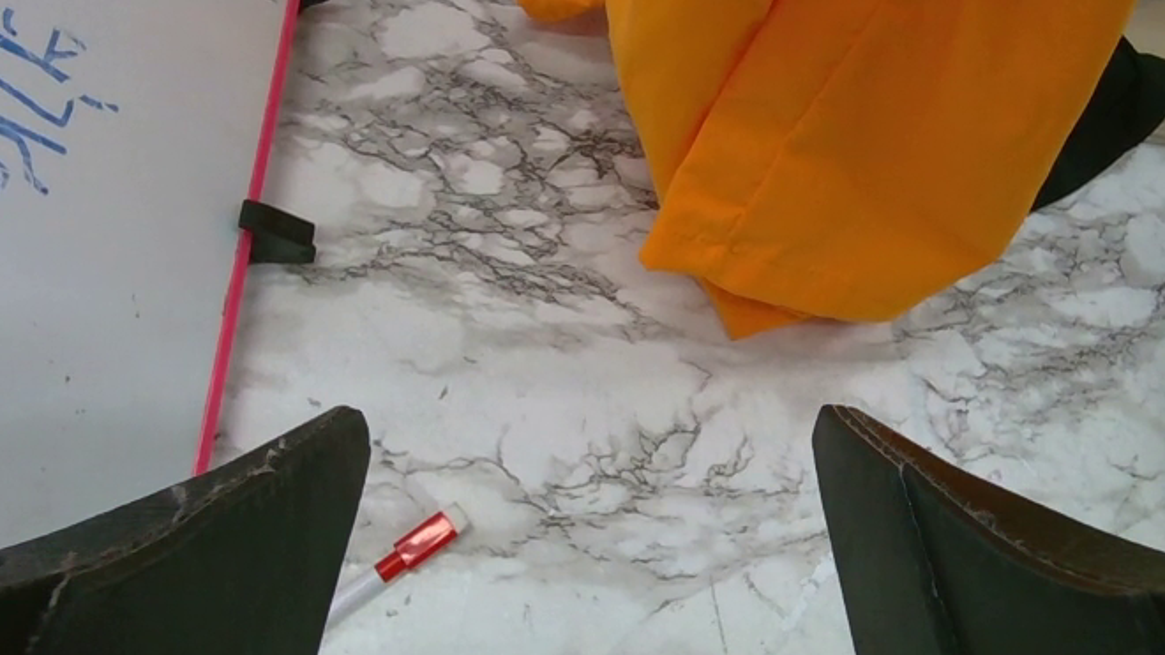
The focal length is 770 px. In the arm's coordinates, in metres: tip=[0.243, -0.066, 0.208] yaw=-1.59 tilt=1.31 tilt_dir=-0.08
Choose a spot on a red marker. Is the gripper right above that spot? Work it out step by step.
Red marker: at (445, 525)
Spot straight below the gripper: (517, 563)
Offset right in the image ~ -0.031 m
Offset up in the image ~ 0.013 m
Image right, in the arm's axes = (cos(yaw), sin(yaw)) = (cos(-1.59), sin(-1.59)) = (-0.019, -1.000)
Image up, in the arm's axes = (-sin(yaw), cos(yaw)) = (1.000, -0.019)
Move = offset right * image right + offset up * image up = -0.031 * (-0.019, -1.000) + 0.013 * (1.000, -0.019) = (0.014, 0.031) m
Goal = tip + move = (0.243, -0.066) + (0.014, 0.031) = (0.257, -0.035) m
Distance to move = sqrt(0.014**2 + 0.031**2) = 0.034 m
Lined up (within 0.02 m)? 0.034 >= 0.02, so no
